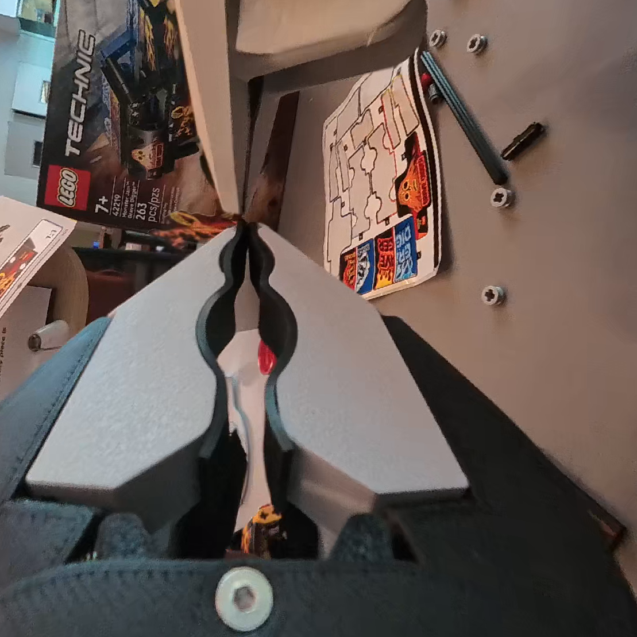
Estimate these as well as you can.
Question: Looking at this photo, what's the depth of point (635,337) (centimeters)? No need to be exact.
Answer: 15cm.

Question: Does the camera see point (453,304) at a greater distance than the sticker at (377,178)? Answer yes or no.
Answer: No.

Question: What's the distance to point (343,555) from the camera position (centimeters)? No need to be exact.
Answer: Depth: 6cm.

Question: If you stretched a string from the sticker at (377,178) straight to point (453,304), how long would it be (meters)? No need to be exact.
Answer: I'd say 0.10m.

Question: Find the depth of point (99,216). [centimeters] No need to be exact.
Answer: About 32cm from the camera.

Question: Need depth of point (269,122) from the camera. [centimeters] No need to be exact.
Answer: Point (269,122) sits about 15cm away.

